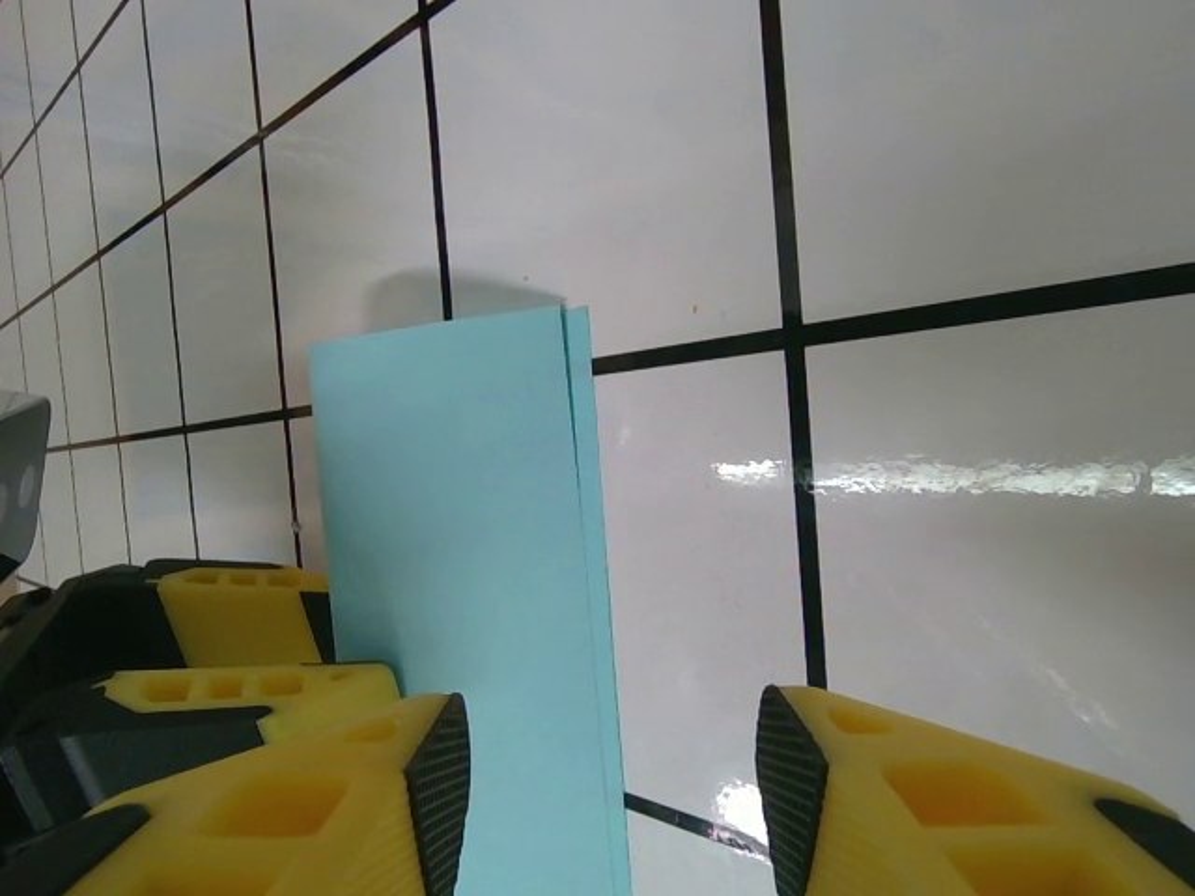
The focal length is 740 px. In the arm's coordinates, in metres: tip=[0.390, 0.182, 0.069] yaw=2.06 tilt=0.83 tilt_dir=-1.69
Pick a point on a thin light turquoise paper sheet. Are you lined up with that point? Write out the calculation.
Thin light turquoise paper sheet: pixel (454, 428)
Spot straight below the gripper: (817, 632)
Gap right in the picture ~ -0.091 m
Gap up in the picture ~ 0.039 m
Picture right, in the arm's axes = (cos(yaw), sin(yaw)) = (cos(2.06), sin(2.06)) = (-0.470, 0.883)
Picture up, in the arm's axes = (-sin(yaw), cos(yaw)) = (-0.883, -0.470)
Move = gap right * picture right + gap up * picture up = -0.091 * (-0.470, 0.883) + 0.039 * (-0.883, -0.470) = (0.008, -0.099) m
Target = tip + move = (0.390, 0.182) + (0.008, -0.099) = (0.398, 0.083) m
Length of the move = sqrt(0.008**2 + (-0.099)**2) = 0.099 m
Lined up (within 0.02 m)? 0.099 >= 0.02, so no
